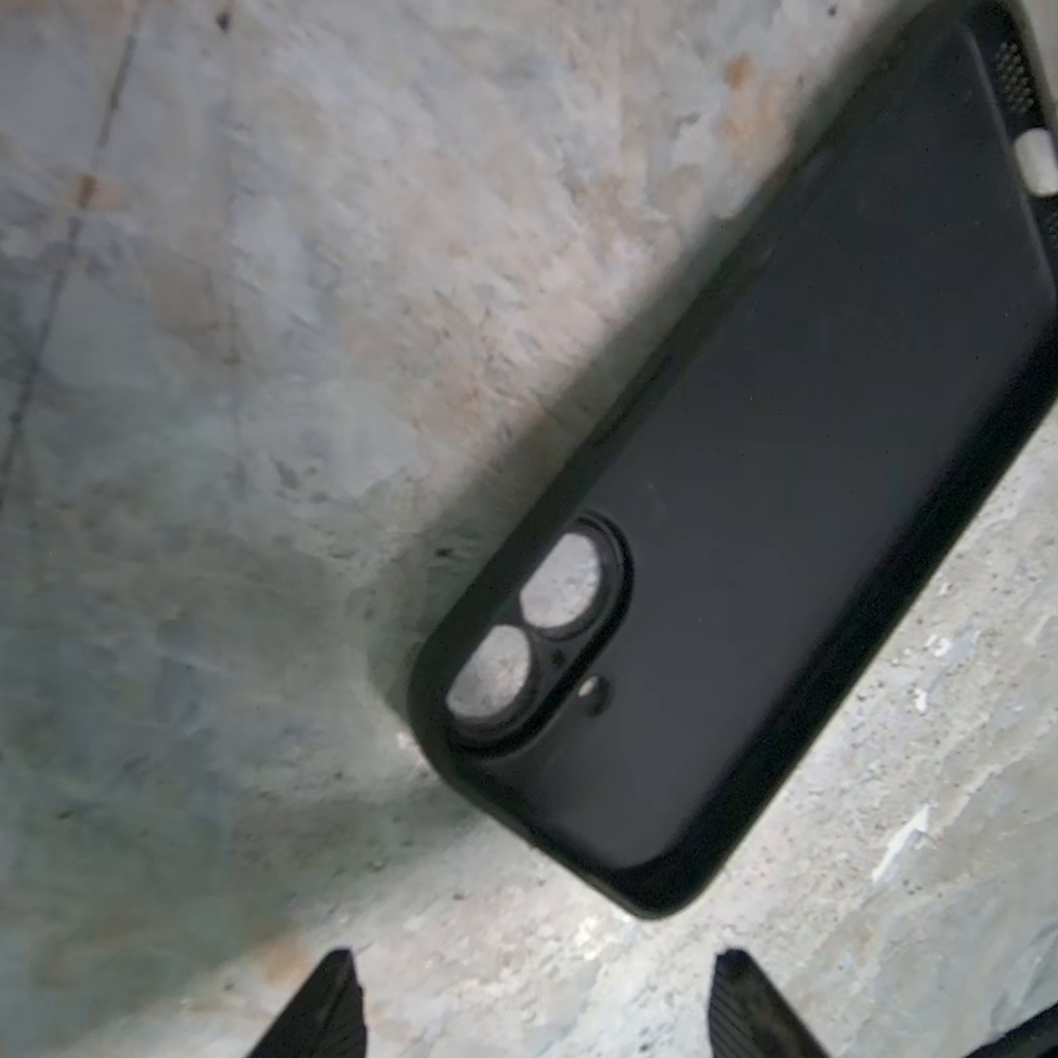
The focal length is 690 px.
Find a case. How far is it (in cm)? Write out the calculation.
Position in the image: (764, 471)
Edges: (515, 832), (1053, 110)
Size in pixels = sqrt((1053 - 515)^2 + (832 - 110)^2) = 900 px
Real size ≈ 15.9 cm
Distance from the camera = focal length * real size / size in pixels = 690 * 15.9 / 900 = 12.2 cm
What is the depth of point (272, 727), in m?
0.097
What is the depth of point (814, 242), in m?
0.114
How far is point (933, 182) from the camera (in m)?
0.123
